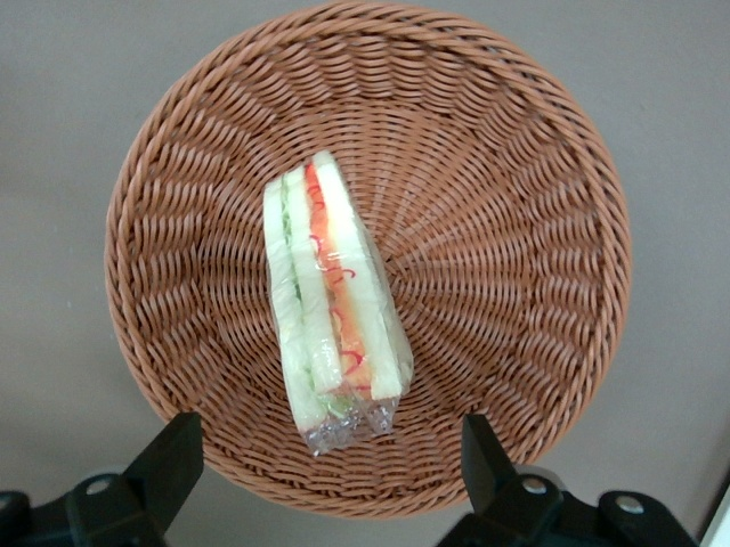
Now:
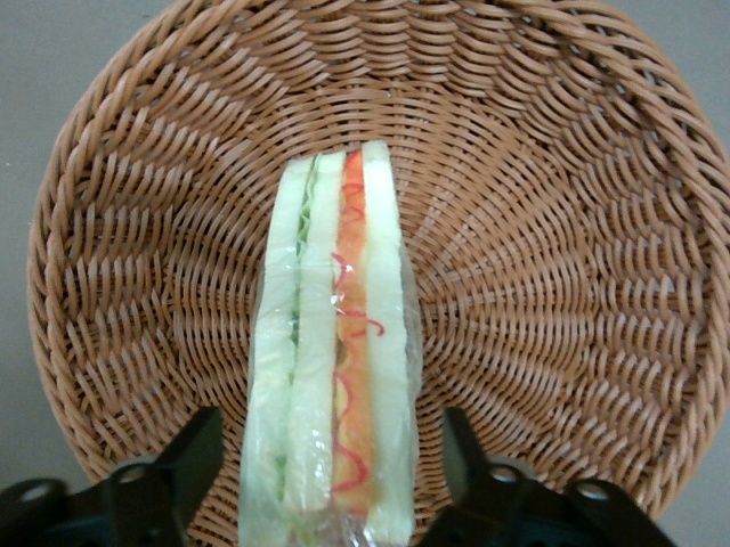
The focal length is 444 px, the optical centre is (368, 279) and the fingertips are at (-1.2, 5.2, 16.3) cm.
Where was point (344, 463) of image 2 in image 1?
[347, 358]
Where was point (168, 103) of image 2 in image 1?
[171, 170]
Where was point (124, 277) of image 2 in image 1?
[175, 304]
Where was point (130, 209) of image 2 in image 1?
[166, 253]
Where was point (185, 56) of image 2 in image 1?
[174, 135]
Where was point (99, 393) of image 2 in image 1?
[182, 390]
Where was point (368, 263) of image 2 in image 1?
[334, 234]
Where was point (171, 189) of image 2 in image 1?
[190, 231]
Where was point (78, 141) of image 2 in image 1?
[121, 214]
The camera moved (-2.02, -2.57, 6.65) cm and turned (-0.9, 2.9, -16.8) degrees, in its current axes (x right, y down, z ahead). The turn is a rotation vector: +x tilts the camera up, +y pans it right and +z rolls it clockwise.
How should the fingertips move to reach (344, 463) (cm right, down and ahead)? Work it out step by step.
Same point in image 1: (347, 358)
Lens distortion: small
Without the rotation = (347, 358) rotated by (0.9, -2.9, 16.8) degrees = (304, 339)
Disparity in y = 339 − 463 = -124 px
Pixels from centre = 339 − 279 = 60 px
Depth = (focal length × move down − pixels from centre × move ahead) ÷ disparity = (444 × (-2.57) − 60 × 6.65) ÷ (-124) = (-1141.08 − 399) ÷ (-124) = -1540.08 ÷ (-124) = 12.4 cm
Right of the camera = (x − centre x) × depth ÷ focal length = (344 − 368) × 12.4 ÷ 444 = -0.7 cm
Down from the camera = (y − centre y) × depth ÷ focal length = (463 − 279) × 12.4 ÷ 444 = 5.1 cm
Offset = (right, down, depth) − fingertips = (-0.7, 5.1, 12.4) − (-1.2, 5.2, 16.3) = (0.5, -0.1, -3.9) cm
Between the fingers? maybe
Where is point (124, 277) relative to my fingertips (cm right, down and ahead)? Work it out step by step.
Same point in image 1: (175, 304)
Lens distortion: small
Without the rotation = (175, 304) rotated by (0.9, -2.9, 16.8) degrees = (150, 236)
Disparity in y = 236 − 277 = -41 px
Pixels from centre = 236 − 279 = -43 px
Depth = (focal length × move down − pixels from centre × move ahead) ÷ disparity = (444 × (-2.57) − (-43) × 6.65) ÷ (-41) = (-1141.08 − (-285.95)) ÷ (-41) = -855.13 ÷ (-41) = 20.9 cm
Right of the camera = (x − centre x) × depth ÷ focal length = (124 − 368) × 20.9 ÷ 444 = -11.5 cm
Down from the camera = (y − centre y) × depth ÷ focal length = (277 − 279) × 20.9 ÷ 444 = -0.1 cm
Offset = (right, down, depth) − fingertips = (-11.5, -0.1, 20.9) − (-1.2, 5.2, 16.3) = (-10.3, -5.3, 4.6) cm
Between the fingers? no
